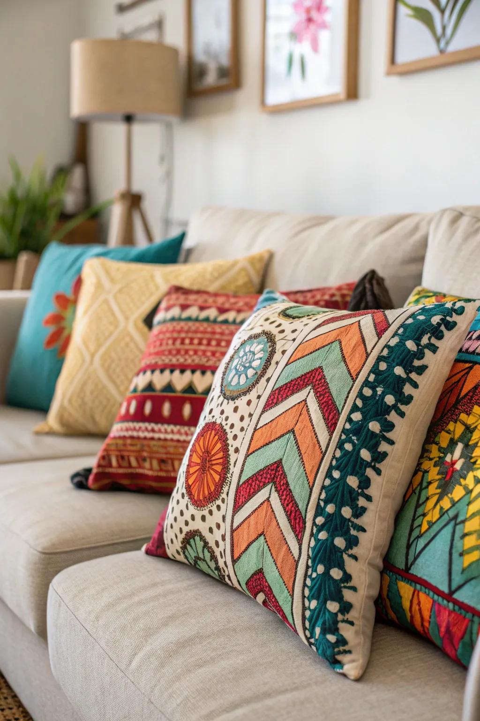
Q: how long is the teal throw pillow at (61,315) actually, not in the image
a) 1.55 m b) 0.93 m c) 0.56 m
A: c)
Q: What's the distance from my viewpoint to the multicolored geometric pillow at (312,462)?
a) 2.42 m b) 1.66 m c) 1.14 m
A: b)
